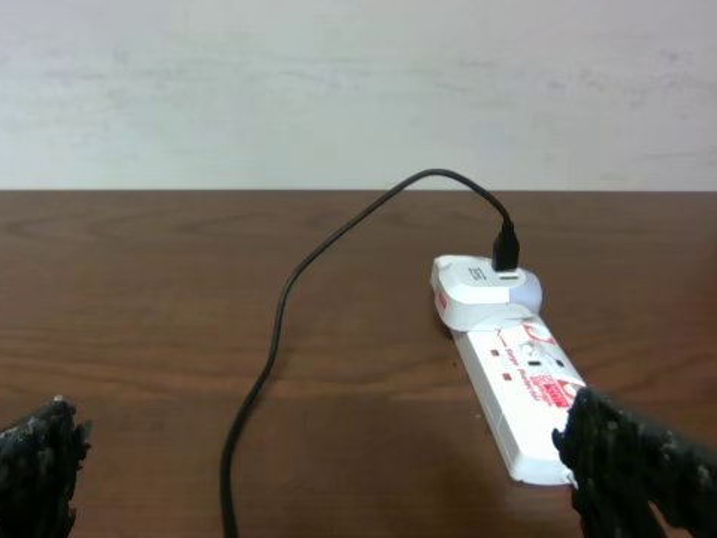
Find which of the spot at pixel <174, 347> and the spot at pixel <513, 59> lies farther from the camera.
the spot at pixel <513, 59>
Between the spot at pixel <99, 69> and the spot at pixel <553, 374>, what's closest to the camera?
the spot at pixel <553, 374>
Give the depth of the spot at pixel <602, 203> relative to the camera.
roughly 59 centimeters
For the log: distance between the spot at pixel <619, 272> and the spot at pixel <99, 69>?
roughly 57 centimeters
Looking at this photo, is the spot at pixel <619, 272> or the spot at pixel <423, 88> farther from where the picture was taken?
the spot at pixel <423, 88>
